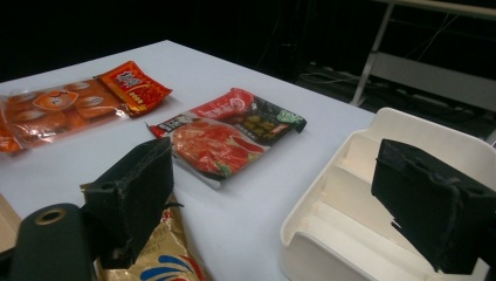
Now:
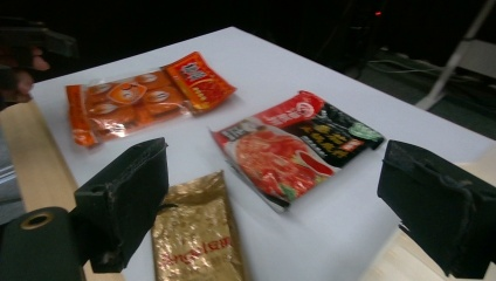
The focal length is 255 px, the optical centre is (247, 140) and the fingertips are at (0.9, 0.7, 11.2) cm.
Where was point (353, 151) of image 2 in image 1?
[280, 133]
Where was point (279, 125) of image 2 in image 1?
[213, 117]
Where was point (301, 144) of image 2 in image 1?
[234, 130]
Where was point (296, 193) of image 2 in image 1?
[231, 169]
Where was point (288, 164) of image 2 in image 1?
[222, 146]
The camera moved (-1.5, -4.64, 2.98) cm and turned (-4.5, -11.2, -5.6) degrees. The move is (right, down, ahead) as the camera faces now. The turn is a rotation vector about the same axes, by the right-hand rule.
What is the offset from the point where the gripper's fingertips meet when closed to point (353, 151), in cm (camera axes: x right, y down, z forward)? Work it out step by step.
In image 1: (280, 133)
Lens distortion: small
Without the rotation = (280, 133) rotated by (4.5, 11.2, 5.6) degrees = (335, 118)
Shift in y = 118 - 151 = -33 px
Pixels from centre = 118 - 140 = -22 px
Depth = (focal length * move down - pixels from centre * move ahead) / shift = (255 * (-4.64) - (-22) * 2.98) / (-33) = (-1183.2 - (-65.56)) / (-33) = -1117.64 / (-33) = 33.9 cm
Right of the camera = (x - centre x) * depth / focal length = (353 - 247) * 33.9 / 255 = 14.1 cm
Down from the camera = (y - centre y) * depth / focal length = (151 - 140) * 33.9 / 255 = 1.5 cm
Offset = (right, down, depth) - fingertips = (14.1, 1.5, 33.9) - (0.9, 0.7, 11.2) = (13.2, 0.8, 22.7) cm
Between the fingers? no
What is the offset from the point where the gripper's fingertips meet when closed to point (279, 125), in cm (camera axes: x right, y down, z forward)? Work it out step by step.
In image 1: (213, 117)
Lens distortion: small
Without the rotation = (213, 117) rotated by (4.5, 11.2, 5.6) degrees = (266, 96)
Shift in y = 96 - 125 = -29 px
Pixels from centre = 96 - 140 = -44 px
Depth = (focal length * move down - pixels from centre * move ahead) / shift = (255 * (-4.64) - (-44) * 2.98) / (-29) = (-1183.2 - (-131.12)) / (-29) = -1052.08 / (-29) = 36.3 cm
Right of the camera = (x - centre x) * depth / focal length = (279 - 247) * 36.3 / 255 = 4.6 cm
Down from the camera = (y - centre y) * depth / focal length = (125 - 140) * 36.3 / 255 = -2.1 cm
Offset = (right, down, depth) - fingertips = (4.6, -2.1, 36.3) - (0.9, 0.7, 11.2) = (3.7, -2.8, 25.1) cm
Between the fingers? no
